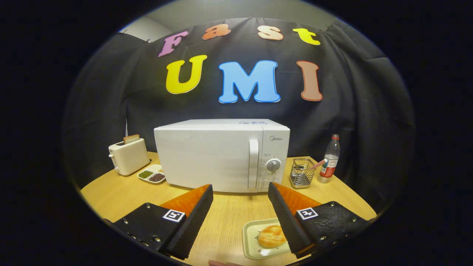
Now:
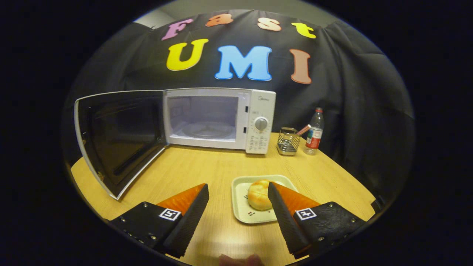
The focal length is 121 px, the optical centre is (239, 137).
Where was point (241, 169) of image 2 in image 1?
[252, 212]
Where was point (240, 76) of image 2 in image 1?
[246, 98]
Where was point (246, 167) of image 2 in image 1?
[258, 210]
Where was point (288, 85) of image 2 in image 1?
[299, 104]
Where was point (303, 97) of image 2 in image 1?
[316, 116]
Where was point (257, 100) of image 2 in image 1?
[268, 141]
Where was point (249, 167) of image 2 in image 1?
[261, 208]
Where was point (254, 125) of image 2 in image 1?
[266, 167]
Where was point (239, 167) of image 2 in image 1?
[250, 209]
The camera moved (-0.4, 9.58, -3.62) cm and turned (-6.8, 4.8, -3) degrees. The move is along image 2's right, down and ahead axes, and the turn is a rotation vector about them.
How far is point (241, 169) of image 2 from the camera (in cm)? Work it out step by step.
Match in image 1: (252, 212)
Lens distortion: too large to triangulate
Estimated depth ≈ 32.9 cm
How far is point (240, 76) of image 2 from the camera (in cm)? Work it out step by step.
Match in image 1: (246, 98)
Lens distortion: too large to triangulate
Estimated depth ≈ 60.9 cm
